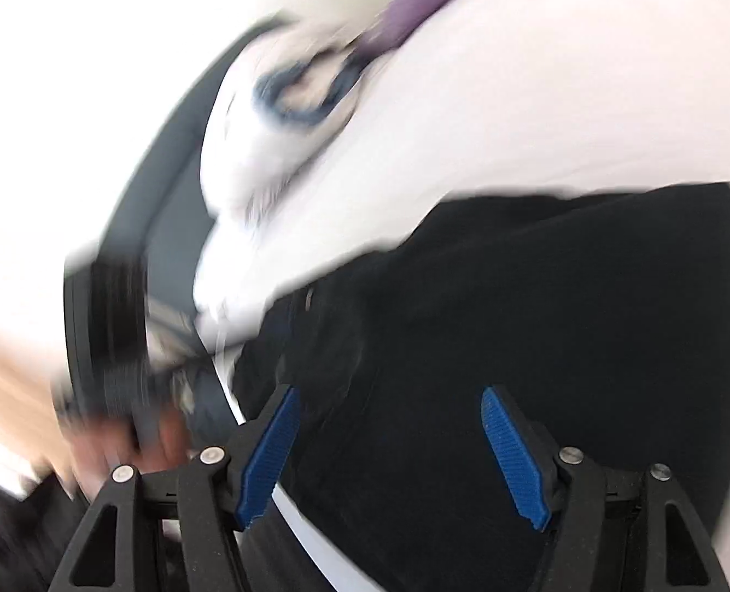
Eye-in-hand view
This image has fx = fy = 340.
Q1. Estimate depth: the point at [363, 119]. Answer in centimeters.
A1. Around 67.3 centimeters.

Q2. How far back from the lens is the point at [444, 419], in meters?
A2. About 0.203 meters from the camera.

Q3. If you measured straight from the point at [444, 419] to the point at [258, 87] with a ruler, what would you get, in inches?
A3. Estimated: 34.8 inches.

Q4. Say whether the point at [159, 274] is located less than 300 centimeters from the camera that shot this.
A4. yep

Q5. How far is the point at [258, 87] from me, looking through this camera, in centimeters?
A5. Depth: 72.4 centimeters.

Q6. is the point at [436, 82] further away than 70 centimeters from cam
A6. nope

